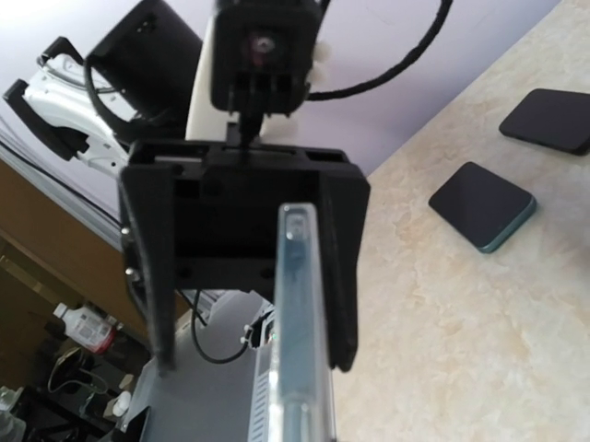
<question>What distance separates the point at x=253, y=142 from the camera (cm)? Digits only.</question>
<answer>21.9</answer>
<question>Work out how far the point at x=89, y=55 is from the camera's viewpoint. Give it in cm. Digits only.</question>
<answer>22.6</answer>
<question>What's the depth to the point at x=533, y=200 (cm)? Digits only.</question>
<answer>39.0</answer>
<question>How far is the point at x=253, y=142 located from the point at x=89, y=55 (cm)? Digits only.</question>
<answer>10.1</answer>
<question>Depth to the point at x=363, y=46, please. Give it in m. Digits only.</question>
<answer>0.674</answer>
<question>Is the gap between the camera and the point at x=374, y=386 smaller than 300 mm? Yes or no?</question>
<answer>no</answer>
